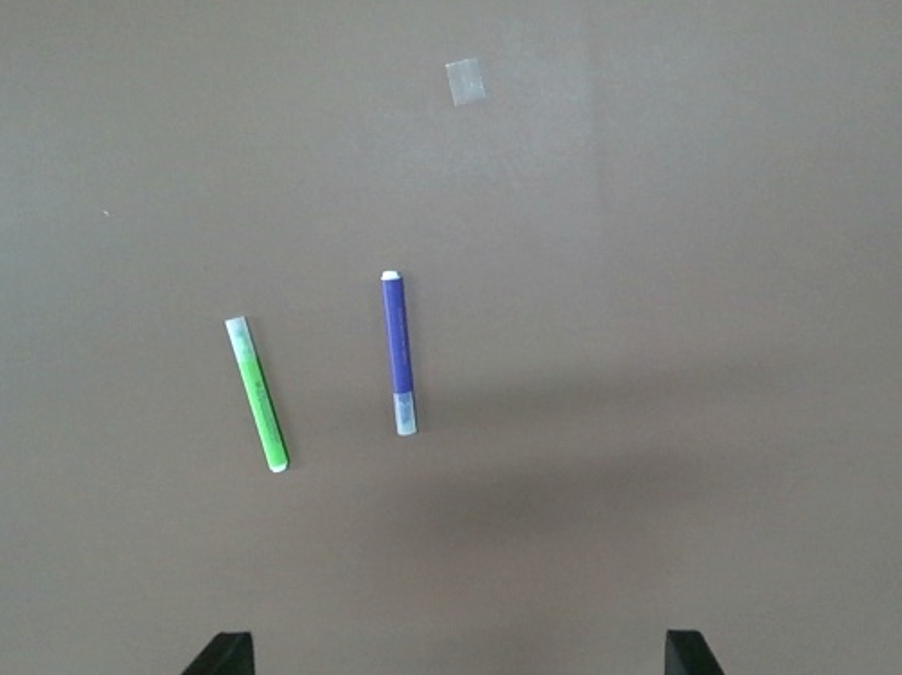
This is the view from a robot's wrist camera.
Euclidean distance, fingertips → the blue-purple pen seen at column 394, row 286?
around 41.3 cm
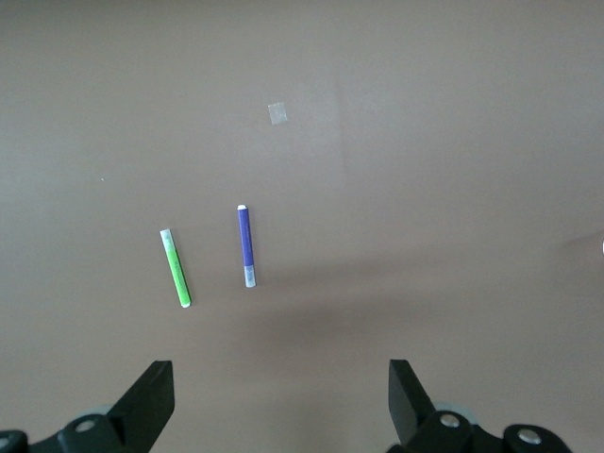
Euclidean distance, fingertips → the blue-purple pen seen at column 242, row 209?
around 43.3 cm
